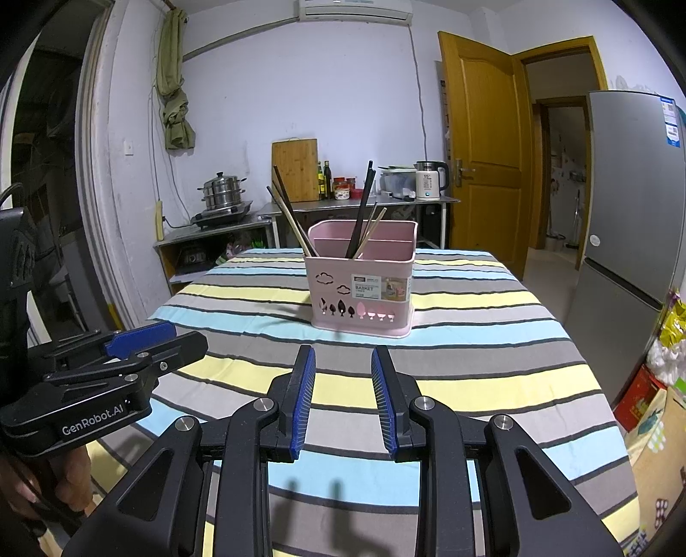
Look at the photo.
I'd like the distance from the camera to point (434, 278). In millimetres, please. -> 489 millimetres
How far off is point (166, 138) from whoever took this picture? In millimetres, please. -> 1268 millimetres
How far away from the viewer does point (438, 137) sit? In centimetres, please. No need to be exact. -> 166 centimetres
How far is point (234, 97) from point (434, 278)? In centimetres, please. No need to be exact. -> 181 centimetres
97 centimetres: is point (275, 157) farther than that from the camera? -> yep
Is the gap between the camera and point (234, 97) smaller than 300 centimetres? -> yep
